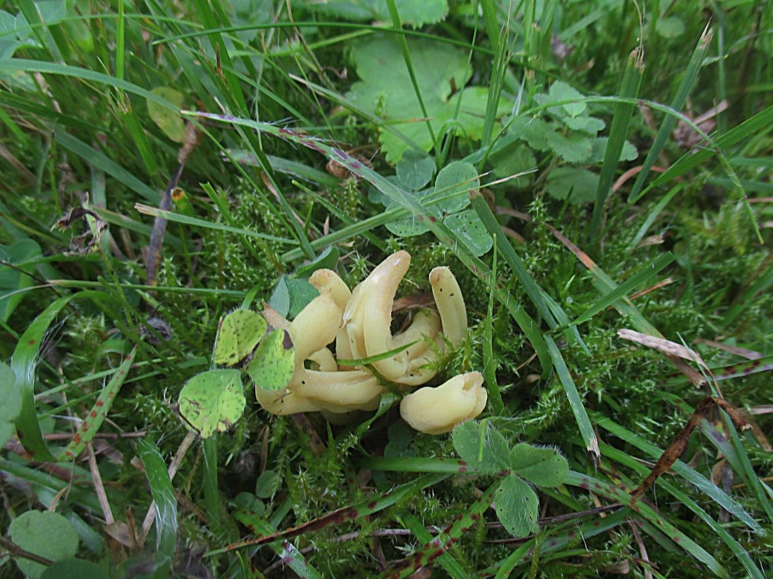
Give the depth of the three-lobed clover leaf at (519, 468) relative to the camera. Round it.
Approximately 15 cm.
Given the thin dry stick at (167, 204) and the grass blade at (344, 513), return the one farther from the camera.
The thin dry stick.
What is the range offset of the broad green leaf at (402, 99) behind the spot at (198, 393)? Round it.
Approximately 7 cm.
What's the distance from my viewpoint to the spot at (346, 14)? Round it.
Approximately 22 cm.
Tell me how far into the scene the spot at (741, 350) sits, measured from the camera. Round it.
Approximately 18 cm.
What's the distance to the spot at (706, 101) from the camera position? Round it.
Approximately 23 cm.
